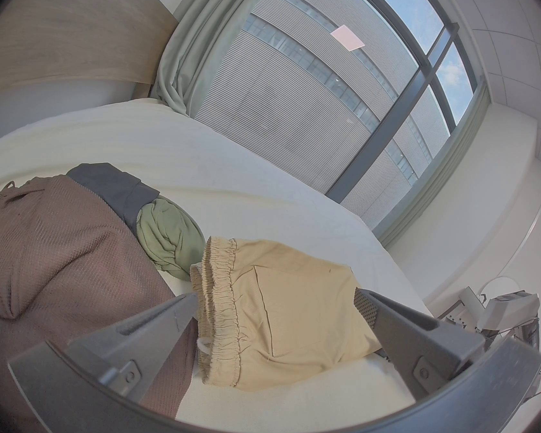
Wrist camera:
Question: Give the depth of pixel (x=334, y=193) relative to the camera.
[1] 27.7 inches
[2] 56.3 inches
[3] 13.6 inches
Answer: [2] 56.3 inches

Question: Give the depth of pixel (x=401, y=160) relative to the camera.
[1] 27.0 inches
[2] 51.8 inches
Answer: [2] 51.8 inches

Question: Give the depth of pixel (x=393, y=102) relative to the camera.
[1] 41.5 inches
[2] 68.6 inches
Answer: [1] 41.5 inches

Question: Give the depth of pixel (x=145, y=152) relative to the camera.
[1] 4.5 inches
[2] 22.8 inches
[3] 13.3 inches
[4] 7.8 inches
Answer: [3] 13.3 inches

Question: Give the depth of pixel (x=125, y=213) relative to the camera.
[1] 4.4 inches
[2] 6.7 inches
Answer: [2] 6.7 inches

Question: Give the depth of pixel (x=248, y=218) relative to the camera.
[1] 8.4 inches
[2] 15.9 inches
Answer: [2] 15.9 inches

